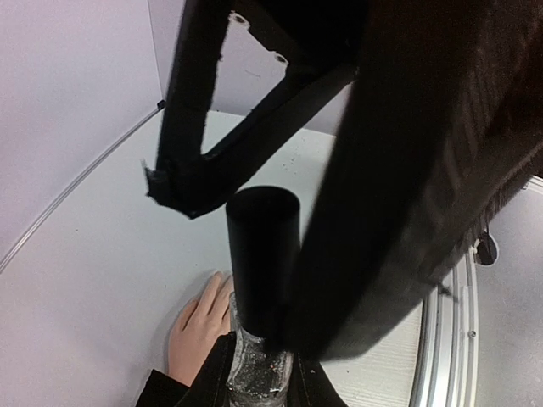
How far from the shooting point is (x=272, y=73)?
661 millimetres

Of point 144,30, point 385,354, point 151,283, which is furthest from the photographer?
point 144,30

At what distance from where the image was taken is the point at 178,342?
310mm

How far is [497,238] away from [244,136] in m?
0.598

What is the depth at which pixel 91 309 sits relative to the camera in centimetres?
36.0

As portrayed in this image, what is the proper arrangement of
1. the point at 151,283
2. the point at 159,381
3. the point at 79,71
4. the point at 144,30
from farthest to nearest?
1. the point at 144,30
2. the point at 79,71
3. the point at 151,283
4. the point at 159,381

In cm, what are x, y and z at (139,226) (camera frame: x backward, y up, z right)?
(-47.5, -5.0, -21.9)

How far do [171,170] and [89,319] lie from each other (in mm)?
408

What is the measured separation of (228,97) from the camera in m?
0.748

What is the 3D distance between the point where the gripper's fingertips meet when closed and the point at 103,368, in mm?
346

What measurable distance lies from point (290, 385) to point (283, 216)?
0.146 feet

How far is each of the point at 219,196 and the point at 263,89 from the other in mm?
679

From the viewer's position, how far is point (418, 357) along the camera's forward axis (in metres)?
0.314

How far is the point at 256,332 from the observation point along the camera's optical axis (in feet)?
0.232

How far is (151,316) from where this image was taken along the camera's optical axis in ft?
1.186

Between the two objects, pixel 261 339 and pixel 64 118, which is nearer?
pixel 261 339

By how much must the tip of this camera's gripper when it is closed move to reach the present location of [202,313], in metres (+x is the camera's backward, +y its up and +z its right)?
(-0.247, -0.093, -0.078)

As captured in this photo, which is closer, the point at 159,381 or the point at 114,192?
the point at 159,381

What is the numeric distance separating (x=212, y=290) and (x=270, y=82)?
521 mm

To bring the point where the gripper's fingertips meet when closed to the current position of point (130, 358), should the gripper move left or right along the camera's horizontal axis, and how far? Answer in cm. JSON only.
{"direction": "left", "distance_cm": 17.8}

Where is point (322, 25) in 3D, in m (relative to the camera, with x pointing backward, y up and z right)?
(-0.083, 0.058, 0.020)

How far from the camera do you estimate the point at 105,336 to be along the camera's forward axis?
0.333m

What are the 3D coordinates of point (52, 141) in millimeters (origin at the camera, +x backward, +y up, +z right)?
(-495, 122, -451)

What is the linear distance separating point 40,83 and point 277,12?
0.591m

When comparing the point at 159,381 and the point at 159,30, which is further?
the point at 159,30

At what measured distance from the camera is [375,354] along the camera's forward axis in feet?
1.063

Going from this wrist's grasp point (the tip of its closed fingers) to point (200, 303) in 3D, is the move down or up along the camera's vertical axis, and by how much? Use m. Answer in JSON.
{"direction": "down", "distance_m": 0.085}
